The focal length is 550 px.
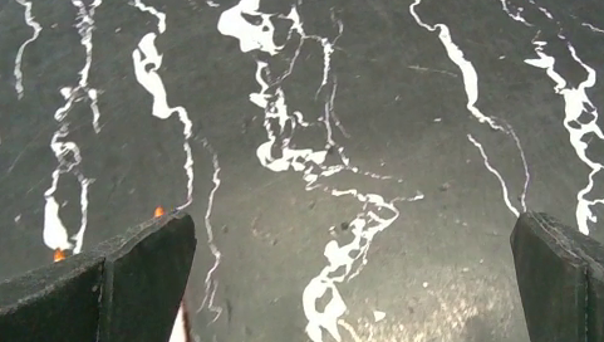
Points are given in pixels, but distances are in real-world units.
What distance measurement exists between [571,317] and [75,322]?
89 millimetres

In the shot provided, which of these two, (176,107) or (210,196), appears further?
(176,107)

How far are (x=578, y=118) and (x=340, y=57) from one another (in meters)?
0.116

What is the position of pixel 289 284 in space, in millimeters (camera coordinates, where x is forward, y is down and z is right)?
(226, 46, -4)

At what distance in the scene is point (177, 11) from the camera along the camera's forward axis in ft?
0.973

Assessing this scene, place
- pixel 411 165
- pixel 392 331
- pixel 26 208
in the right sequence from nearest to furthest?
pixel 392 331 → pixel 411 165 → pixel 26 208

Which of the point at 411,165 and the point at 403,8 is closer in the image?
the point at 411,165

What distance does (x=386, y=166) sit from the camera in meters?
0.239

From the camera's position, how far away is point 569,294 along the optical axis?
0.102 meters

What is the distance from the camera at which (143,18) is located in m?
0.299

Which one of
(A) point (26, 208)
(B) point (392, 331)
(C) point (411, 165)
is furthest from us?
(A) point (26, 208)

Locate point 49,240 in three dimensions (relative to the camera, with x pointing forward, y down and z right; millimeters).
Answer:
(254, 30, -108)

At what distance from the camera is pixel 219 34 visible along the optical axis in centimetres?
28.6

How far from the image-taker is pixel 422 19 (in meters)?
0.268

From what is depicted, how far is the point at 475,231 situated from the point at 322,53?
0.115 m

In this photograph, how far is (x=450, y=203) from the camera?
0.227 metres

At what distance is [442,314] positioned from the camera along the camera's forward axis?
209 mm

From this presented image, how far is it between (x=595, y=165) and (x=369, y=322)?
0.388ft

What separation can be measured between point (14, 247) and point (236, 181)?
99 mm

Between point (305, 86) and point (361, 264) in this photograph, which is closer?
point (361, 264)

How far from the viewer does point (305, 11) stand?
28.2 cm

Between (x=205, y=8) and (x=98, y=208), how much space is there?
0.116 meters

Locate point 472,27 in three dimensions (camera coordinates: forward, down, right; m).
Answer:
(0.261, -0.072, 0.085)
